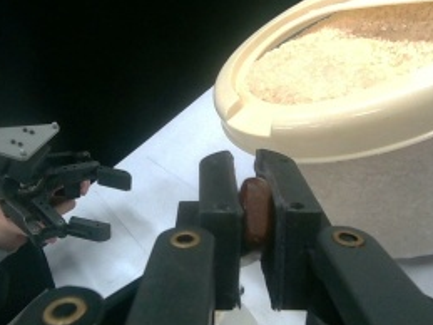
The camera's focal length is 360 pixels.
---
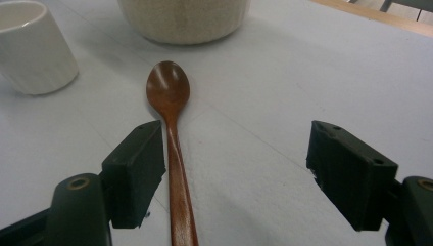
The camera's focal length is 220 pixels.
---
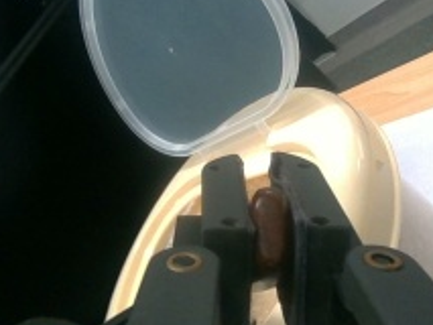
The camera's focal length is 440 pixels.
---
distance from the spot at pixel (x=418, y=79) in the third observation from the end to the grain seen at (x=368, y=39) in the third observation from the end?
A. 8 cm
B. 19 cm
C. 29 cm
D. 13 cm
D. 13 cm
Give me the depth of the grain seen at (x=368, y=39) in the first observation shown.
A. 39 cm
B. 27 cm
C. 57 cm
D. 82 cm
B. 27 cm
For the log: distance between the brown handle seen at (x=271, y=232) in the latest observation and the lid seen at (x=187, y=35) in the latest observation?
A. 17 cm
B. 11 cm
A. 17 cm
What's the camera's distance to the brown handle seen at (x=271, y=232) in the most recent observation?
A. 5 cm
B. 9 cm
B. 9 cm
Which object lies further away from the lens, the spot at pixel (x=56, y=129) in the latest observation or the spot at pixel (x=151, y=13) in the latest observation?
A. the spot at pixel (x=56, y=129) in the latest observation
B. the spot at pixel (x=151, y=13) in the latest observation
A. the spot at pixel (x=56, y=129) in the latest observation
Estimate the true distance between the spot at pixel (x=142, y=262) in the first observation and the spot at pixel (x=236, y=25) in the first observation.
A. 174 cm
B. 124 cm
B. 124 cm
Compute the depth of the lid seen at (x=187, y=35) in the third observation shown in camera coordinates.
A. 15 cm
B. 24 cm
B. 24 cm
